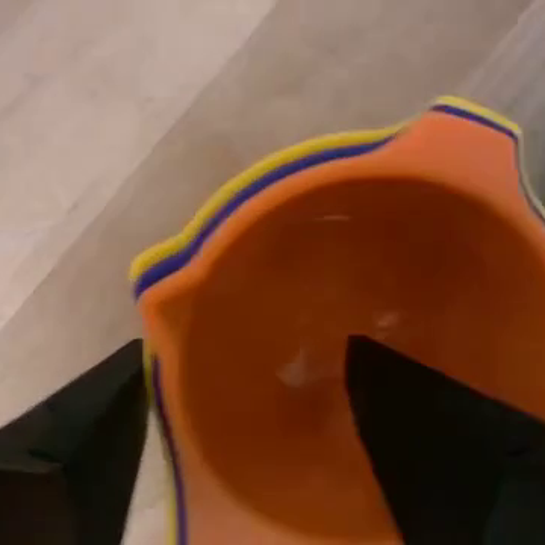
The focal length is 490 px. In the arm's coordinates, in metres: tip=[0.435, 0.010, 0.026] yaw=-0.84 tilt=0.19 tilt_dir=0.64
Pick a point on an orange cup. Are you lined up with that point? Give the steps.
Orange cup: pixel (392, 244)
Where the gripper would land: (250, 356)
Gap right in the picture ~ 0.033 m
Gap up in the picture ~ 0.025 m
Picture right, in the arm's axes = (cos(yaw), sin(yaw)) = (cos(-0.84), sin(-0.84)) = (0.667, -0.745)
Picture up, in the arm's axes = (-sin(yaw), cos(yaw)) = (0.745, 0.667)
Move = gap right * picture right + gap up * picture up = 0.033 * (0.667, -0.745) + 0.025 * (0.745, 0.667) = (0.041, -0.008) m
Goal = tip + move = (0.435, 0.010) + (0.041, -0.008) = (0.476, 0.002) m
Length of the move = sqrt(0.041**2 + (-0.008)**2) = 0.042 m
Lined up (within 0.02 m)? 0.042 >= 0.02, so no
